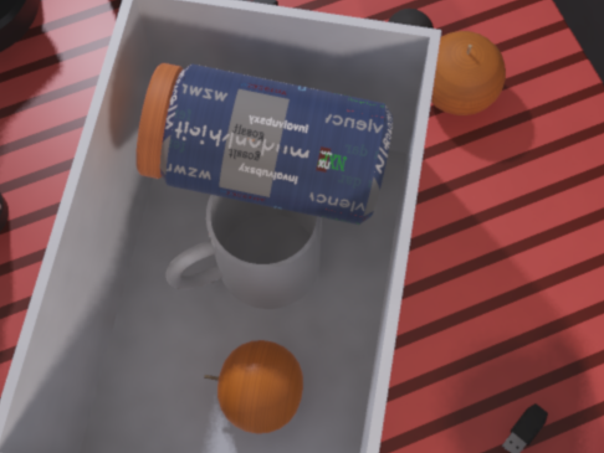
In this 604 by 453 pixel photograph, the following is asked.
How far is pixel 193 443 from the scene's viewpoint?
2.217 feet

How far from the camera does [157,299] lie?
71.3 centimetres

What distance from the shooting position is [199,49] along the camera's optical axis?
66.2cm

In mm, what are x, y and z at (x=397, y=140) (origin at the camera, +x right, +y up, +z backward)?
(72, 65, -737)

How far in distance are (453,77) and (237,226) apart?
194 mm

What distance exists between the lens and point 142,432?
0.679 metres

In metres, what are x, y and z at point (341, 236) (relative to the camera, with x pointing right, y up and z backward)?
(0.029, -0.007, -0.729)

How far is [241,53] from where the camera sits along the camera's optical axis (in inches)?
25.90

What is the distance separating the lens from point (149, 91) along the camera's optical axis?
577 mm

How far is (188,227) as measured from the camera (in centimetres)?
73.3

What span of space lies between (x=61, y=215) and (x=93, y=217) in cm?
5.3

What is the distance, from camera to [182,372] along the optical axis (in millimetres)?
693

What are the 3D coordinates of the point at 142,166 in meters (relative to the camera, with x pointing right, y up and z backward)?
(-0.097, 0.036, -0.592)

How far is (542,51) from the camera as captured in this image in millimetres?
788
